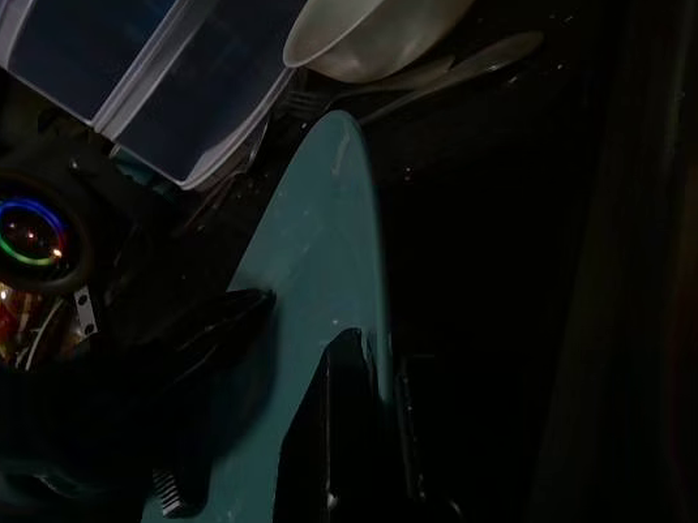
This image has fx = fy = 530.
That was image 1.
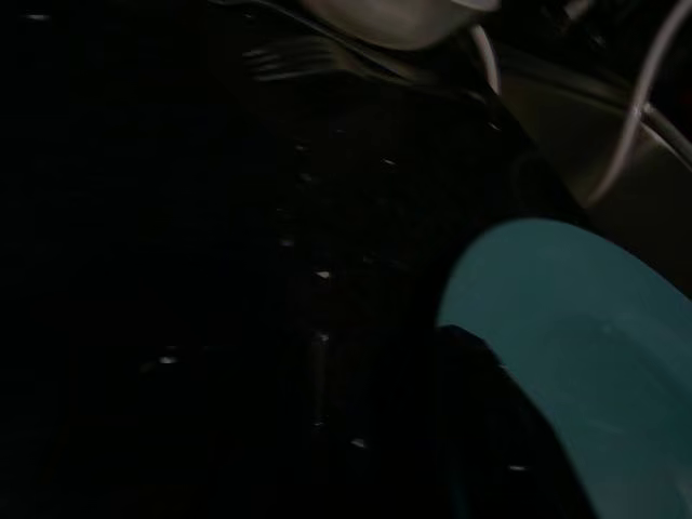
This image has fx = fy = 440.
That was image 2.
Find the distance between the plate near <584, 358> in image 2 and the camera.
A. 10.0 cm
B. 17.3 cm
B

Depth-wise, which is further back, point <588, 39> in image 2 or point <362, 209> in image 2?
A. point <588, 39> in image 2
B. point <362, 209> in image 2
A

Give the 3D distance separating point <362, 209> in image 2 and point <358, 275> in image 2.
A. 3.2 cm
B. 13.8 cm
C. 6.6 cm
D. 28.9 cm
A

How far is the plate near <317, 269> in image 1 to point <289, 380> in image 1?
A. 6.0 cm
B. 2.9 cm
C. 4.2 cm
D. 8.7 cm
C

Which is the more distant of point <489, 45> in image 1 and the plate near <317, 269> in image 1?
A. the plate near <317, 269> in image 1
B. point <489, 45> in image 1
B

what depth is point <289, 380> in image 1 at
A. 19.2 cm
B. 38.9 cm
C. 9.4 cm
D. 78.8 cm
A

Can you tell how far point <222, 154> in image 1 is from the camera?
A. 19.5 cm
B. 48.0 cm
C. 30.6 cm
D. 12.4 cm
B

